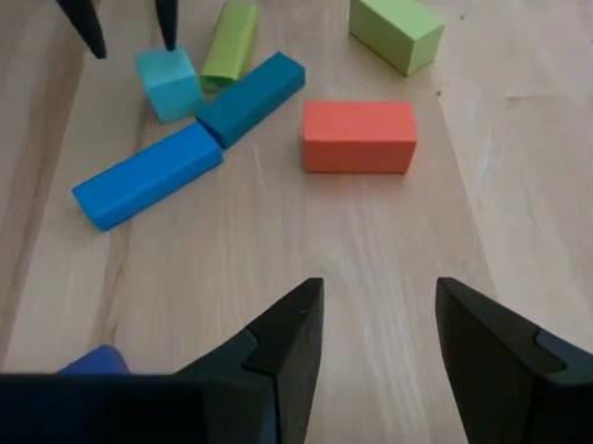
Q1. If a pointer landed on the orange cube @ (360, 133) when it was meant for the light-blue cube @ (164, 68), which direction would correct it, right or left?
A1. Left.

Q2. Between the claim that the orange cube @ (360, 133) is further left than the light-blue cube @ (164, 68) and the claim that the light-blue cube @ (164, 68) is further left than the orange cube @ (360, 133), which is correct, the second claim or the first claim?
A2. The second claim.

